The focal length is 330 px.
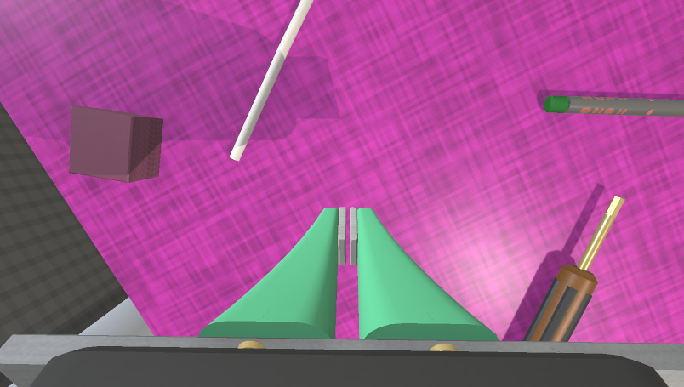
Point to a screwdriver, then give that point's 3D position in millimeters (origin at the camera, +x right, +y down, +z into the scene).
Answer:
(571, 289), at (117, 49, 170)

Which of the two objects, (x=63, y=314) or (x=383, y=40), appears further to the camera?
(x=63, y=314)

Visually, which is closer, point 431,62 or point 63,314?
point 431,62

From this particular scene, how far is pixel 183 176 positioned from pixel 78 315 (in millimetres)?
280

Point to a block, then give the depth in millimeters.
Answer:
(114, 145), 150 millimeters

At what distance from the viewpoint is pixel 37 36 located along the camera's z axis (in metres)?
0.167

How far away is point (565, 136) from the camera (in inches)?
6.80

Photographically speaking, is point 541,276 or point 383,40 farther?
point 541,276

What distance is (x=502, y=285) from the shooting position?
0.613 ft

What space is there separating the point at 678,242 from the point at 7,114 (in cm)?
60.0

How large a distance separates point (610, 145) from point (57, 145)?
0.953ft

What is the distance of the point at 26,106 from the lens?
173 millimetres

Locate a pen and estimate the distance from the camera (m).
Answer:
(624, 106), 0.162 m

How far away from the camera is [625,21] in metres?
0.163

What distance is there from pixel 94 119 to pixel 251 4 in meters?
0.090

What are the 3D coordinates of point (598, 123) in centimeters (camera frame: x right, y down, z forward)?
(13.3, -3.6, 17.2)

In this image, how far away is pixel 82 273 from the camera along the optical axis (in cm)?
36.7

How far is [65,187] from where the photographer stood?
0.180 m

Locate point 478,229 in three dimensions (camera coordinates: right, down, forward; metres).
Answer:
(0.075, 0.019, 0.182)

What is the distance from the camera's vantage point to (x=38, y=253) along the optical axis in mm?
333
